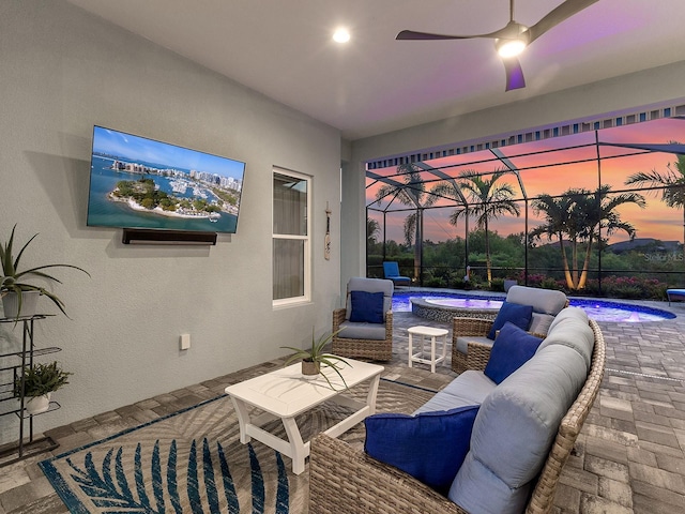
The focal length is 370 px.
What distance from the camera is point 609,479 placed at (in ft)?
6.84

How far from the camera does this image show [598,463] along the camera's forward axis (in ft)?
7.36

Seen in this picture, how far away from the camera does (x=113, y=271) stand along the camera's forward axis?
116 inches

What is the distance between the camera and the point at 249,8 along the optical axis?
2.70m

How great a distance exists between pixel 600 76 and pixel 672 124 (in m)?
6.29

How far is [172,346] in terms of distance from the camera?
3344 mm

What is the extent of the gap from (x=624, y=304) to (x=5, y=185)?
1010 centimetres

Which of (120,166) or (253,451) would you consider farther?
(120,166)

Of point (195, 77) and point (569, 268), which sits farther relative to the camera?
point (569, 268)

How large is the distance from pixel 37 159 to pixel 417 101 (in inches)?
147

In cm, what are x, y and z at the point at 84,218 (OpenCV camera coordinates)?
(-195, -29, 276)

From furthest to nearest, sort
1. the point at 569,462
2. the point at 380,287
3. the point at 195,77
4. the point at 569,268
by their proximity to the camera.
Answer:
the point at 569,268
the point at 380,287
the point at 195,77
the point at 569,462

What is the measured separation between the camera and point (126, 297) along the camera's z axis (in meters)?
3.02

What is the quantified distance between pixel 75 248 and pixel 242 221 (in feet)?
5.14

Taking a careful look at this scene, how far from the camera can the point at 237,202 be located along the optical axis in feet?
12.1

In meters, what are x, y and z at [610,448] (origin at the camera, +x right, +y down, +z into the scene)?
(1.77, 1.26, 2.42)

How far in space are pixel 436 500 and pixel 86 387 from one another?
2789mm

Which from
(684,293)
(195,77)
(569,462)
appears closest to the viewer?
(569,462)

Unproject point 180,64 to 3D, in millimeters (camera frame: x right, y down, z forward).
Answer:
(-1487, -1762, 3363)

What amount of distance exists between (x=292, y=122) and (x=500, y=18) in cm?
250

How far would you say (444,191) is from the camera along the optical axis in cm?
1080

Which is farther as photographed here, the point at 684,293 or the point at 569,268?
the point at 569,268

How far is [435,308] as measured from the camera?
670cm
